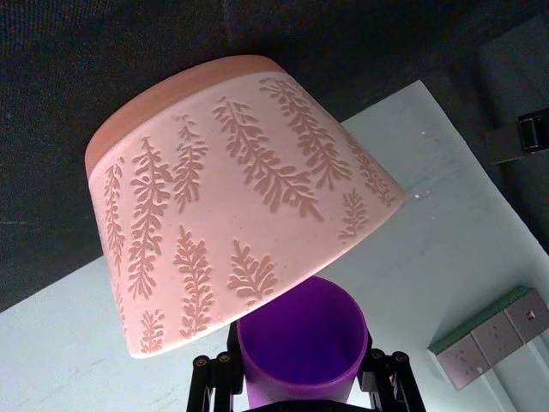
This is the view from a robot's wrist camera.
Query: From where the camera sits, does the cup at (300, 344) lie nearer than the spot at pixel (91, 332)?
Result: Yep.
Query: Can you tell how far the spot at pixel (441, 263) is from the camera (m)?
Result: 0.74
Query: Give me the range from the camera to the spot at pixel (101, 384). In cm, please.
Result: 67
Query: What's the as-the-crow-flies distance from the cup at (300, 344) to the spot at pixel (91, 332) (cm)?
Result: 67
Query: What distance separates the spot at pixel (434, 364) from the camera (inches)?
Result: 29
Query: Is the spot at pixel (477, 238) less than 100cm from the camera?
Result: Yep.
